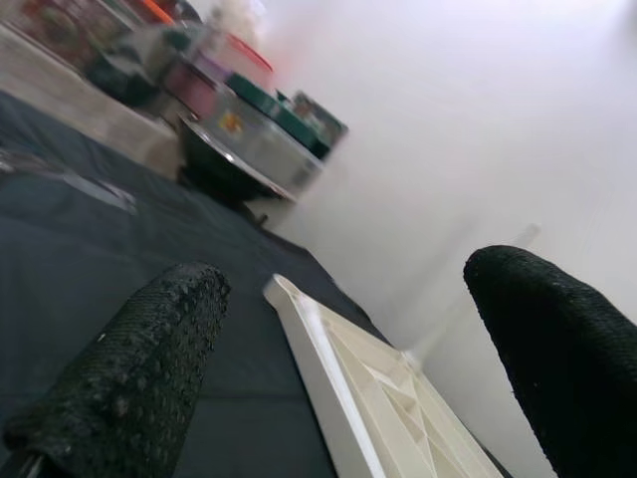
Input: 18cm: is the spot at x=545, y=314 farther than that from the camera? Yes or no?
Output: no
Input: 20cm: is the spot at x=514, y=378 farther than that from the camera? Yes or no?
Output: no
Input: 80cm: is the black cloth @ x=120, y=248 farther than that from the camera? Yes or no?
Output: no
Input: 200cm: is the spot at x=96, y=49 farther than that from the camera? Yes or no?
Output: no
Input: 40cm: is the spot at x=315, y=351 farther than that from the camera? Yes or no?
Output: yes
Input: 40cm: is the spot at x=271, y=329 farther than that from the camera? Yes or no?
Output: yes
